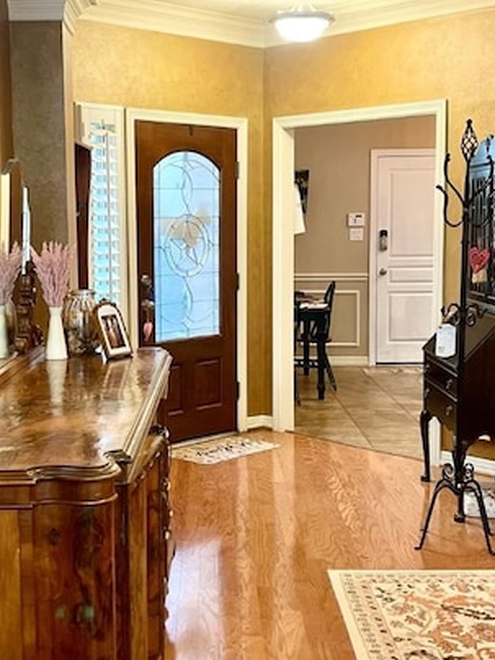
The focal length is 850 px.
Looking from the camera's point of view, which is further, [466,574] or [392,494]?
[392,494]

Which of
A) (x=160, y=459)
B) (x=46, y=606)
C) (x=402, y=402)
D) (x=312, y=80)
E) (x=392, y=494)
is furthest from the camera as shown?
(x=402, y=402)

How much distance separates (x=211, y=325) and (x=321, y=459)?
1150mm

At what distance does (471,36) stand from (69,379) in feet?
11.8

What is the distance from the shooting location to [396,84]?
5.38 meters

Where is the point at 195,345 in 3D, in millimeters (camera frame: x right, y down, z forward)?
(-350, 100, 5599)

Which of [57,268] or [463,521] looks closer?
[57,268]

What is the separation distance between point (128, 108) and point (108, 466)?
3.87 meters

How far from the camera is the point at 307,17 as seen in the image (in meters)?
4.90

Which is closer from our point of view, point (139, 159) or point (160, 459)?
point (160, 459)

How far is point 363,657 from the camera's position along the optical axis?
9.55 feet

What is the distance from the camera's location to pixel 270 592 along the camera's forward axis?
3410 mm

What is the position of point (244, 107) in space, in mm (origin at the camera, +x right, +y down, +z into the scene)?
(-27, -1508, 5725)

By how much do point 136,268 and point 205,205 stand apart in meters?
0.70

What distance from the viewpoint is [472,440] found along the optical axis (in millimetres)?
4119

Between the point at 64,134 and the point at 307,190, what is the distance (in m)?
5.27

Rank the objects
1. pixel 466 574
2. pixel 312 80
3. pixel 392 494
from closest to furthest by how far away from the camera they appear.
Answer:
pixel 466 574
pixel 392 494
pixel 312 80

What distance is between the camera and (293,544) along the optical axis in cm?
392

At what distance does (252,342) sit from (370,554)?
7.72ft

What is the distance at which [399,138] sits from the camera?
866 cm

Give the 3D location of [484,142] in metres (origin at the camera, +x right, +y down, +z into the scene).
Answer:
(1.24, -0.99, 4.54)

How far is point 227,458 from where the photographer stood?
210 inches

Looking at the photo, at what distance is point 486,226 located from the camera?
14.8 ft
